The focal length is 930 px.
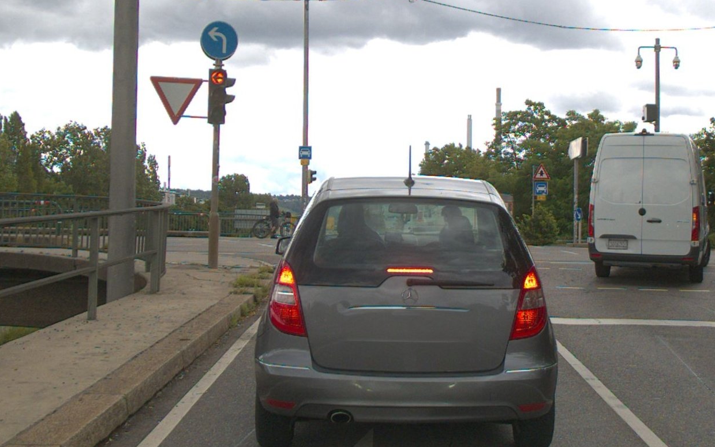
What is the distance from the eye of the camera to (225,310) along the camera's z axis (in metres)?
10.3

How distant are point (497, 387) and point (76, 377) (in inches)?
122

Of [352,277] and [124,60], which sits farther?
[124,60]

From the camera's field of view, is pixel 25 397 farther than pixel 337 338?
Yes

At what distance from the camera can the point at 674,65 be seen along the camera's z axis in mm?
28832

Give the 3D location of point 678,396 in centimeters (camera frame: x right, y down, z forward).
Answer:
(242, 125, 694)

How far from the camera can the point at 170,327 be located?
8.90 metres

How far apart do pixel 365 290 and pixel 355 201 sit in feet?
1.64

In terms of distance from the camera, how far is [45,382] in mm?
6404

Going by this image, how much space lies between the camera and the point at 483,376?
4979 mm

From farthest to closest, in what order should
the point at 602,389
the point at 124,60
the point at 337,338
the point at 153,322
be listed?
the point at 124,60
the point at 153,322
the point at 602,389
the point at 337,338

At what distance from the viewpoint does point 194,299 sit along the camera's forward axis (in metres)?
11.3

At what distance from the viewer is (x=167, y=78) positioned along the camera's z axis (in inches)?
596

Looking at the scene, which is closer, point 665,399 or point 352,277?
point 352,277

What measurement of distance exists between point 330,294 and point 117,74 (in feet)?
24.4

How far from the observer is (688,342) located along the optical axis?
9405mm

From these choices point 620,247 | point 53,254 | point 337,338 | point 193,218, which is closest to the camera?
point 337,338

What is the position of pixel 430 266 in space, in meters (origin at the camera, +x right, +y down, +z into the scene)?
(0.42, 0.24, 5.43)

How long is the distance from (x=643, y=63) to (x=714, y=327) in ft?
65.1

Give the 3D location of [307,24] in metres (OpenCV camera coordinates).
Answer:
(-2.48, -9.48, 46.47)

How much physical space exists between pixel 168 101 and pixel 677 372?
9.75m

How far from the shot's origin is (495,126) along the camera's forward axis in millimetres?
76295

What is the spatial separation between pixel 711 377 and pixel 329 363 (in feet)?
13.1
